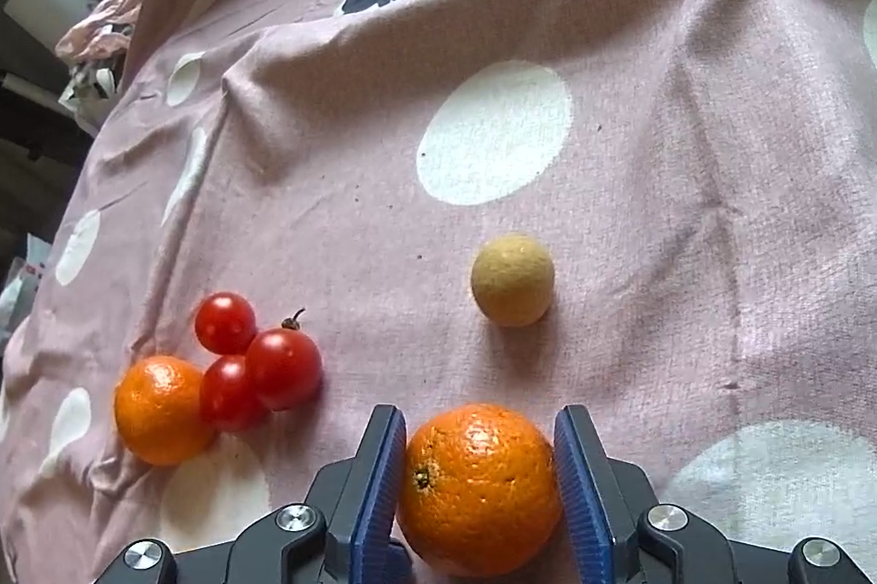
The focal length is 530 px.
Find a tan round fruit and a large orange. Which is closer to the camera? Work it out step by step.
Tan round fruit: pixel (514, 271), depth: about 14.9 cm
Large orange: pixel (481, 510), depth: about 10.9 cm
Depths: 10.9 < 14.9
Closer: large orange
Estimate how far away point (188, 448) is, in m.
0.183
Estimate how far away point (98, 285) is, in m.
0.312
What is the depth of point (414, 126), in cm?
23.0
